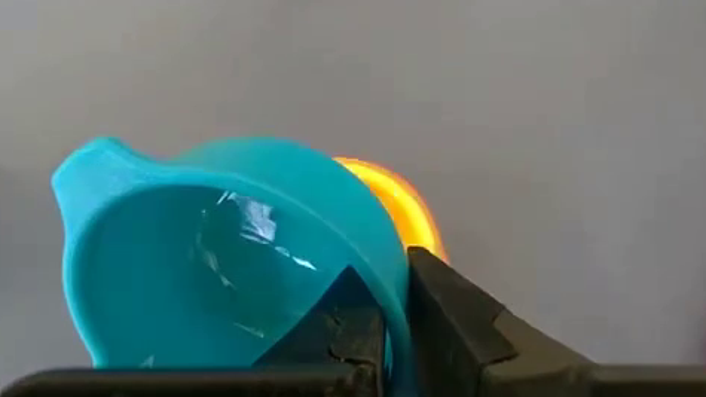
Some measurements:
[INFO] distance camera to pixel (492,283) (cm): 23.4
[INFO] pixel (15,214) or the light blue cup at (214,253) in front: light blue cup at (214,253)
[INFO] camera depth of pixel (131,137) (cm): 24.0
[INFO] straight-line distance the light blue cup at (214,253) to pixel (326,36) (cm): 17.0
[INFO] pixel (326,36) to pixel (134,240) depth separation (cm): 15.1
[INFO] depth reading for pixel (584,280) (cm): 23.5
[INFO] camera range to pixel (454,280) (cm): 8.7
